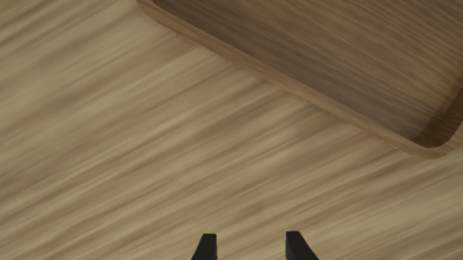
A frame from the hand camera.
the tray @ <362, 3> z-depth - 18.1 cm
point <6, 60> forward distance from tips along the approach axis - 4.1 cm
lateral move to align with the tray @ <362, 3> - right: 6.3 cm
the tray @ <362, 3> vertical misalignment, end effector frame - up: 12.7 cm
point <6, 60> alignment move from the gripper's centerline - left: 14.0 cm; up: 9.7 cm
